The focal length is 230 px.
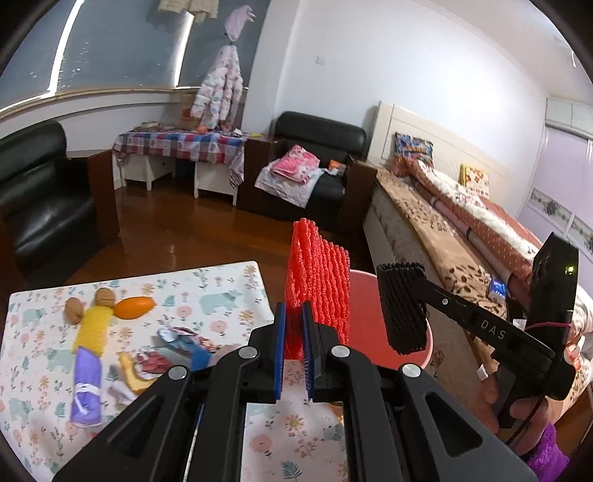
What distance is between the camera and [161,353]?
0.23 metres

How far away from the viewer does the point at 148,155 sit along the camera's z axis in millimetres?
1490

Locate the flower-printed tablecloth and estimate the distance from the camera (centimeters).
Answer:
(230, 282), 35.5 centimeters

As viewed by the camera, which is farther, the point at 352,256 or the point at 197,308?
the point at 352,256

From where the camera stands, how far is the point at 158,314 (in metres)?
0.27

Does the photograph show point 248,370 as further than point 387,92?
No

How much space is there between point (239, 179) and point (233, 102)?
2.514 ft

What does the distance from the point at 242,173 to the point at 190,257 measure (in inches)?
27.20

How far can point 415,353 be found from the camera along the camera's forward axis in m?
0.30

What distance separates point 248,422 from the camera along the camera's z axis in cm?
18.9

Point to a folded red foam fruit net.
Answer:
(319,282)

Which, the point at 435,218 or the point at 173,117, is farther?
the point at 173,117

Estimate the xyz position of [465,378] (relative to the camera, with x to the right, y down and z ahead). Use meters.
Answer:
(0.375, 0.280, 0.338)

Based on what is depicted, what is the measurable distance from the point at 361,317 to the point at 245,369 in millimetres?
395

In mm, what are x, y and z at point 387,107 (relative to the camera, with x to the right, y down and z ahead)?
(800, -1241, 1561)

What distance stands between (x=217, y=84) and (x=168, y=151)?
0.65 meters

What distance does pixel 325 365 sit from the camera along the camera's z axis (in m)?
0.07

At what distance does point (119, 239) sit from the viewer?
1.08m

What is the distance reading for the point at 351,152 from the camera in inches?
68.87
